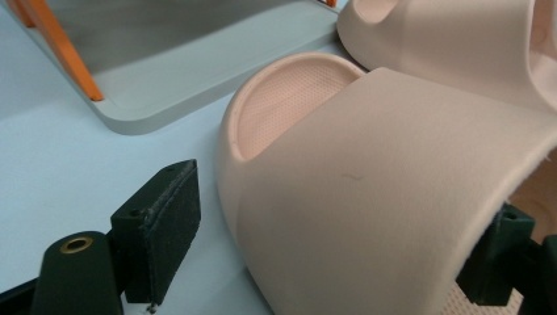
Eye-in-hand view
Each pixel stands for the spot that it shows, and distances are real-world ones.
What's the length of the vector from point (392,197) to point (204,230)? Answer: about 9.4 cm
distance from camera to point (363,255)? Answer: about 7.4 cm
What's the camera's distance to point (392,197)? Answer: about 7.6 cm
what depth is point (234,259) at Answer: about 13.0 cm
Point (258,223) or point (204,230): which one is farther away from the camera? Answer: point (204,230)
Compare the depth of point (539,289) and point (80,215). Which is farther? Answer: point (80,215)
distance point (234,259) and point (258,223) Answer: about 3.7 cm
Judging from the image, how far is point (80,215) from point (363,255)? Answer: about 13.2 cm
